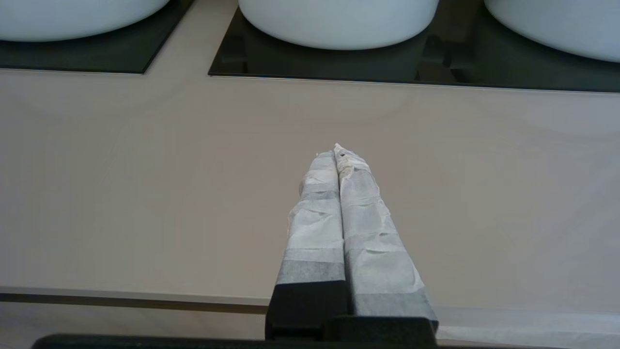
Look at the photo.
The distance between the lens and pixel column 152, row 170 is 29.7 centimetres.
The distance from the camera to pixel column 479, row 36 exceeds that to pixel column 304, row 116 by 9.1 centimetres.
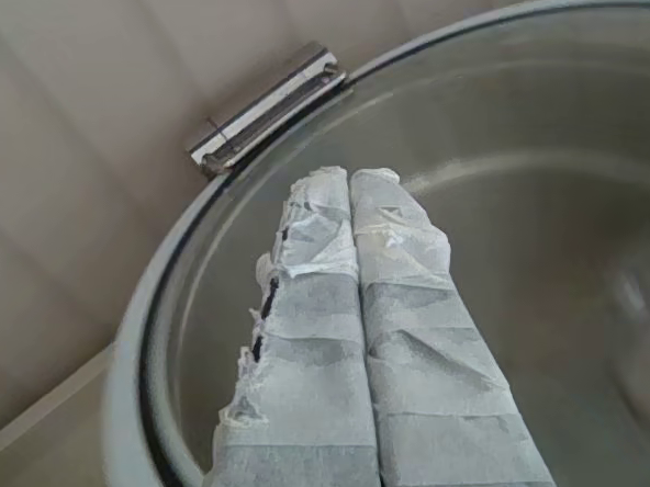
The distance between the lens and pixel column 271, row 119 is 44.0 centimetres.
